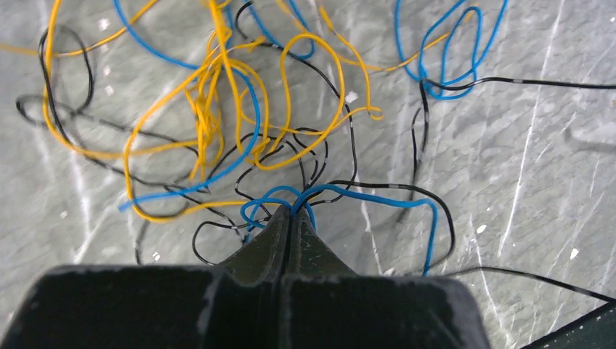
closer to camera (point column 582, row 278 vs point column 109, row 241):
Point column 109, row 241
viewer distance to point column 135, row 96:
15.4 centimeters
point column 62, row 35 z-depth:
14.1 centimeters
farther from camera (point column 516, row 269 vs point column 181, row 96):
Point column 516, row 269
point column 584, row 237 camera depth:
26.3 centimeters
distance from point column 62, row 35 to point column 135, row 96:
3.8 centimeters
